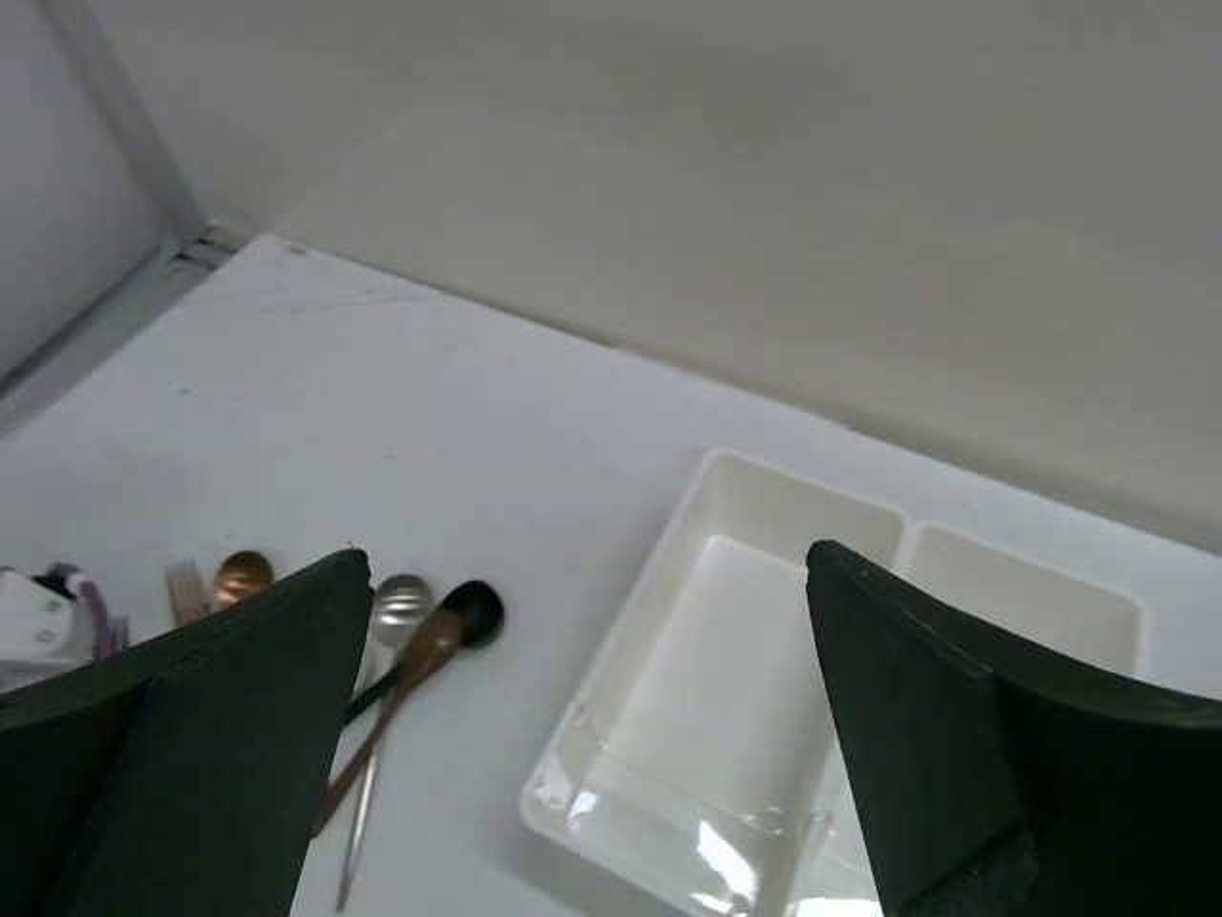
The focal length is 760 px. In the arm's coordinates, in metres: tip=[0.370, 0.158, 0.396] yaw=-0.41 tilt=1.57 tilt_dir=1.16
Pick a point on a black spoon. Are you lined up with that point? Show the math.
Black spoon: pixel (468, 610)
Where the gripper would land if lowered straight down: (606, 875)
Error right in the image ≈ -0.095 m
Error up in the image ≈ 0.175 m
Image right, in the arm's axes = (cos(yaw), sin(yaw)) = (cos(-0.41), sin(-0.41)) = (0.917, -0.399)
Image up, in the arm's axes = (-sin(yaw), cos(yaw)) = (0.399, 0.917)
Move = error right × image right + error up × image up = -0.095 × (0.917, -0.399) + 0.175 × (0.399, 0.917) = (-0.017, 0.198) m
Goal = tip + move = (0.370, 0.158) + (-0.017, 0.198) = (0.353, 0.356) m
Distance to move = √((-0.017)² + 0.198²) = 0.199 m
Lined up (within 0.02 m)? 0.199 ≥ 0.02, so no
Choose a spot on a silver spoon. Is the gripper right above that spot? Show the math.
Silver spoon: pixel (396, 608)
Where the gripper would land if lowered straight down: (606, 875)
Error right in the image ≈ -0.147 m
Error up in the image ≈ 0.182 m
Image right, in the arm's axes = (cos(yaw), sin(yaw)) = (cos(-0.41), sin(-0.41)) = (0.917, -0.399)
Image up, in the arm's axes = (-sin(yaw), cos(yaw)) = (0.399, 0.917)
Move = error right × image right + error up × image up = -0.147 × (0.917, -0.399) + 0.182 × (0.399, 0.917) = (-0.062, 0.226) m
Goal = tip + move = (0.370, 0.158) + (-0.062, 0.226) = (0.308, 0.384) m
Distance to move = √((-0.062)² + 0.226²) = 0.234 m
Lined up (within 0.02 m)? 0.234 ≥ 0.02, so no
